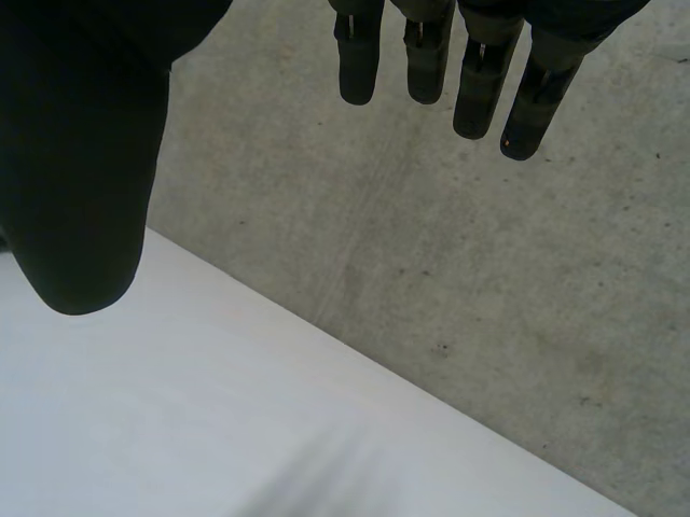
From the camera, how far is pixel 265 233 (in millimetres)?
773

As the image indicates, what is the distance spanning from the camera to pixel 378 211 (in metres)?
0.696

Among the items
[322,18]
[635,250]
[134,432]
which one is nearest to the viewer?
[134,432]

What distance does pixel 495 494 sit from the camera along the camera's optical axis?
0.466 m

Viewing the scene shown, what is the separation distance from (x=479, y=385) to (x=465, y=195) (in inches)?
11.38

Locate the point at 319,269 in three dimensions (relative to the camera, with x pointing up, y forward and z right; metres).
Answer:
(-0.026, 0.737, -0.037)

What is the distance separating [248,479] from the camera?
33.5 cm

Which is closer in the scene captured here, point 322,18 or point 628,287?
point 628,287

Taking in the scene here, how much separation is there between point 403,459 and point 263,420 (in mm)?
160

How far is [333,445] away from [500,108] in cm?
51.4

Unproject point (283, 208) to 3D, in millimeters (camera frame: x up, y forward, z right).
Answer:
(83, 759, -104)

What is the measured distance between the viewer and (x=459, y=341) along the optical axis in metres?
0.653

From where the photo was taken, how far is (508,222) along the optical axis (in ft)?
2.045

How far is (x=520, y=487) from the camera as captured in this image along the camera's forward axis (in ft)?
1.663

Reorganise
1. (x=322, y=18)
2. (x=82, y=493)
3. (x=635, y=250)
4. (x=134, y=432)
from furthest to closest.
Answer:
(x=322, y=18) > (x=635, y=250) > (x=134, y=432) > (x=82, y=493)

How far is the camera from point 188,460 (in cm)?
32.8

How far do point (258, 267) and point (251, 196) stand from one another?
0.431 ft

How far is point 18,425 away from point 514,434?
0.604 metres

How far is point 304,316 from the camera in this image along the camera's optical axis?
74.8cm

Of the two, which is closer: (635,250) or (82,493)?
(82,493)

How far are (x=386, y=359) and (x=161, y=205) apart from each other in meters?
0.542

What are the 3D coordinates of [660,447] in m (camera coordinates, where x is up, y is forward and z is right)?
(-0.257, 0.560, 0.425)
